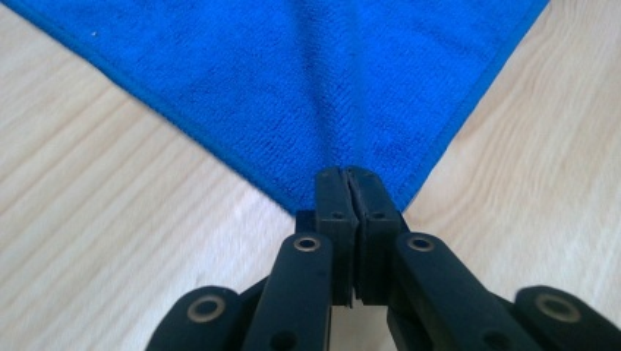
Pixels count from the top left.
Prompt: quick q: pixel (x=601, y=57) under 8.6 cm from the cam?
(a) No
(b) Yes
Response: a

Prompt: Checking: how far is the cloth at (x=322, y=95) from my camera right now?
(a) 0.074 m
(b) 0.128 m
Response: b

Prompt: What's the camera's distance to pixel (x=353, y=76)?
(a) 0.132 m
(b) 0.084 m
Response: a

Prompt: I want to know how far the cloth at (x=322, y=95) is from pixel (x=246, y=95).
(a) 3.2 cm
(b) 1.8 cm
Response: a

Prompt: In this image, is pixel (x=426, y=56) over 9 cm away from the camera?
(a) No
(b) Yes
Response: b

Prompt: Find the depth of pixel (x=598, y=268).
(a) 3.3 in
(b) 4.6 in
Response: b

